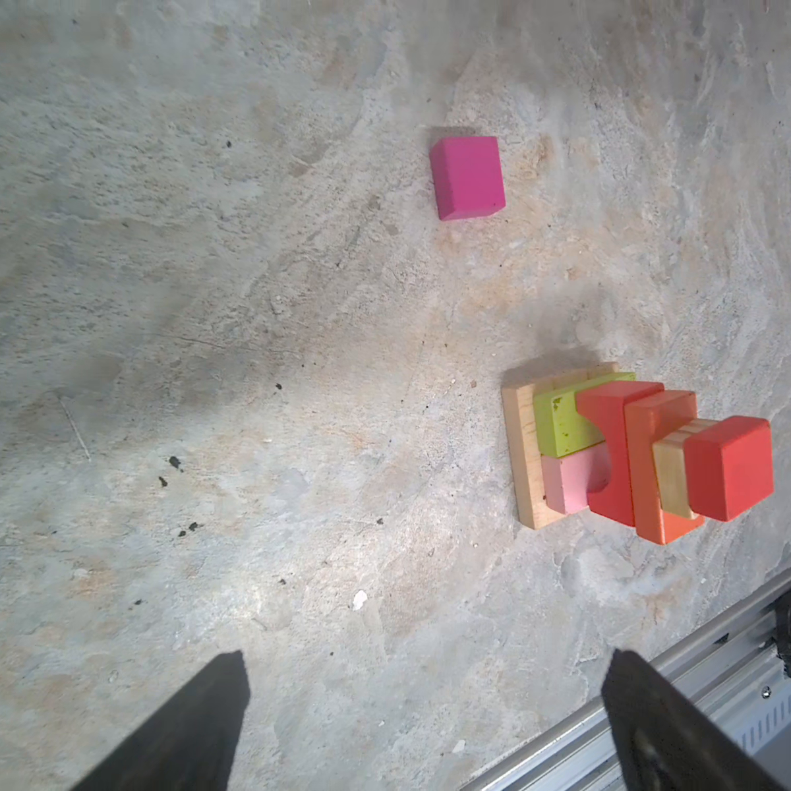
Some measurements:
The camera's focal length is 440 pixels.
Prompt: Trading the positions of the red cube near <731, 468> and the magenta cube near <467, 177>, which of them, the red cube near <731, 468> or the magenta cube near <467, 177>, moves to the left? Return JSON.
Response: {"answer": "the red cube"}

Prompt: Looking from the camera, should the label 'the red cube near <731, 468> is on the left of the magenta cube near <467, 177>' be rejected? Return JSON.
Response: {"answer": "yes"}

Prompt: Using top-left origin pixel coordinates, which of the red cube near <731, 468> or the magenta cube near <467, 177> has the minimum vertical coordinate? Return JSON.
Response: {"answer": "the magenta cube"}

